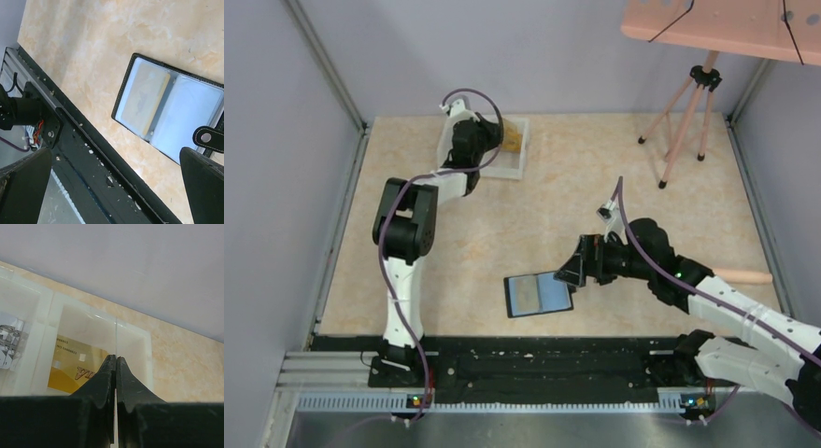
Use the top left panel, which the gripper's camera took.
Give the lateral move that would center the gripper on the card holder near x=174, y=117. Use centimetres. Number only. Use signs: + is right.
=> +6.8
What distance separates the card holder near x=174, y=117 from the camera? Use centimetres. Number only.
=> 25.9
